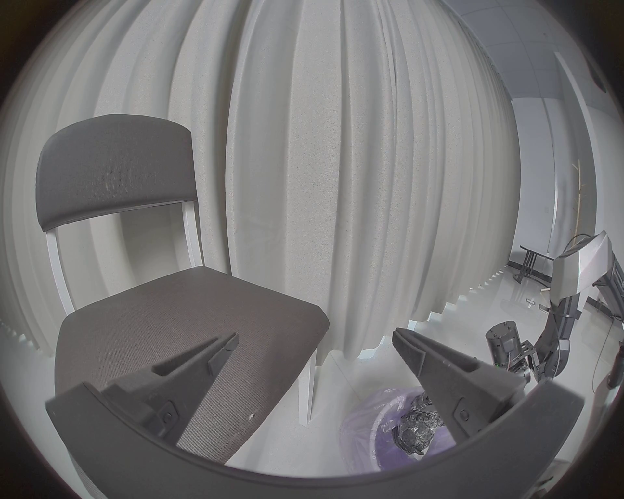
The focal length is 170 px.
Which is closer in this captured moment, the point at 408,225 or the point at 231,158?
the point at 231,158

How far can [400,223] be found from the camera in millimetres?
486

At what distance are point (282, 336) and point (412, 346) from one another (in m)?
0.163

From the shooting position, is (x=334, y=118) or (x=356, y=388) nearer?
(x=334, y=118)

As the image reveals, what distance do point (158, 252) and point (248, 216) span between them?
312 millimetres

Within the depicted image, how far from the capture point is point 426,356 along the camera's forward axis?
57 mm

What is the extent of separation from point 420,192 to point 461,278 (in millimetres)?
746

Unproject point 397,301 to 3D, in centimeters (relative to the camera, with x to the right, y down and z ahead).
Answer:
(35.6, 21.6, 63.6)

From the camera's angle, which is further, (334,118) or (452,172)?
(452,172)

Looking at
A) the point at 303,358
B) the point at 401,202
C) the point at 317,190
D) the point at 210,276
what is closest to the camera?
the point at 303,358

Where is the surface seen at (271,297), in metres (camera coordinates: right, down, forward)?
(-0.069, 0.082, 0.281)

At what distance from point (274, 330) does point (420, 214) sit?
592 mm

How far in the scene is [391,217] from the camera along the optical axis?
18.76 inches

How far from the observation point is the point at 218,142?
0.315 m

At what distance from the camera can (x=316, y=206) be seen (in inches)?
16.37

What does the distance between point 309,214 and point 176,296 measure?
13.59 inches

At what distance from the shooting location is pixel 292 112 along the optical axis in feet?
1.211

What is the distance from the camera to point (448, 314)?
0.855 meters

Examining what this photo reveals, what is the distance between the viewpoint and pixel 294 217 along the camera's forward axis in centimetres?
44.3

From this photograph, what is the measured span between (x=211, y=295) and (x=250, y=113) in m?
0.380

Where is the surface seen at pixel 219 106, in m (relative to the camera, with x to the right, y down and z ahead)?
(-0.216, -0.336, 0.287)

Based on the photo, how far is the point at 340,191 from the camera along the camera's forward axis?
41.2cm

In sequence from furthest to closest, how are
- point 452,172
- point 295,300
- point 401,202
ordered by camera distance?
point 452,172
point 401,202
point 295,300
